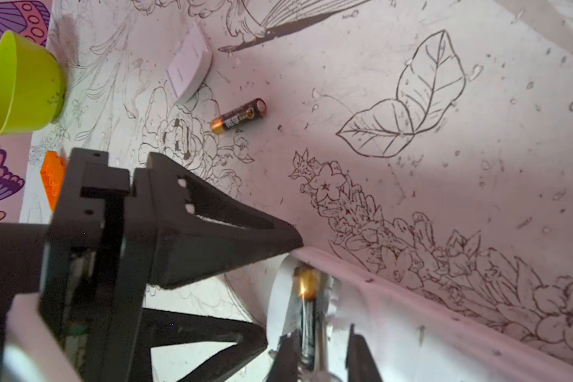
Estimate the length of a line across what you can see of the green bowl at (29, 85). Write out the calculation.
Actual size ≈ 9.5 cm
Edge pixels: (21, 132), (33, 43)
Apparent size = √((33 - 21)² + (132 - 43)²) = 90 px
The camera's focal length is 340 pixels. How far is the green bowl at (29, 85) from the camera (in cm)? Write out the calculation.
Depth = focal length × actual size / apparent size = 340 × 9.5 / 90 = 35.9 cm
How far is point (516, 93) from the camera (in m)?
0.127
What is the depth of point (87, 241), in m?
0.098
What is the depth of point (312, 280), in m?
0.156
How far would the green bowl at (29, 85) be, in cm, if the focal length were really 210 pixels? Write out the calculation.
Depth = focal length × actual size / apparent size = 210 × 9.5 / 90 = 22.2 cm
